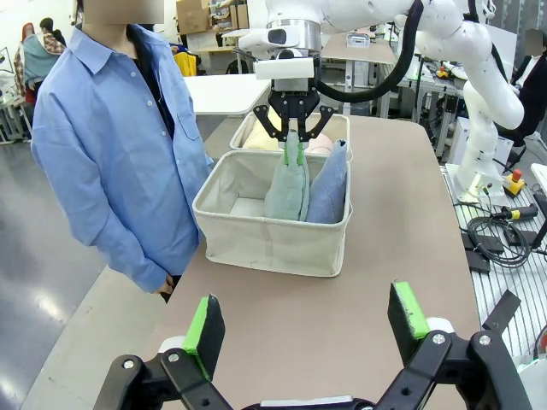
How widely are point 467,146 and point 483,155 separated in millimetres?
72

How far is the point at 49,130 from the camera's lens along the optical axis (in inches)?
18.85

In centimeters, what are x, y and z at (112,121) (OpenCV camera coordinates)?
(-32.9, -18.0, 56.2)

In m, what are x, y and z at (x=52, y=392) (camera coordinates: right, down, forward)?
(-1.113, 0.928, 1.077)

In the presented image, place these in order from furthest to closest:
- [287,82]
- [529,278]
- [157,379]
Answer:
[529,278], [287,82], [157,379]

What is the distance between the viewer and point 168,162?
0.712 m

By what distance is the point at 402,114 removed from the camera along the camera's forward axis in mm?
3021

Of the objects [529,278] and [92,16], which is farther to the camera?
[529,278]

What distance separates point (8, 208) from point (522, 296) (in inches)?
148.14

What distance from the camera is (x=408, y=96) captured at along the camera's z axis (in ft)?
9.454

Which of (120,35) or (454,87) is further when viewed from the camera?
(454,87)

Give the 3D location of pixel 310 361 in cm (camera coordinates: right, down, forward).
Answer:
(6.2, 24.6, 45.7)

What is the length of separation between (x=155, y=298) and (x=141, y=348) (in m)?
0.309

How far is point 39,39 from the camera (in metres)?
2.396

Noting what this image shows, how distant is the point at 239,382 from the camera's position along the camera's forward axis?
1.423 feet

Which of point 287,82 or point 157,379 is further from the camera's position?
point 287,82

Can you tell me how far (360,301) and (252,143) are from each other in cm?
43.0

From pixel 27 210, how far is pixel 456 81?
4.046 metres

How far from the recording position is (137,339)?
1.359 metres

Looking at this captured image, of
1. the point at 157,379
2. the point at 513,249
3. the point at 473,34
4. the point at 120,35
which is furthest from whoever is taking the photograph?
the point at 513,249

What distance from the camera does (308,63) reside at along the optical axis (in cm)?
35.3

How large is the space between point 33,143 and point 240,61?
3.752 m

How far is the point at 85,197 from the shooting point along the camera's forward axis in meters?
0.582
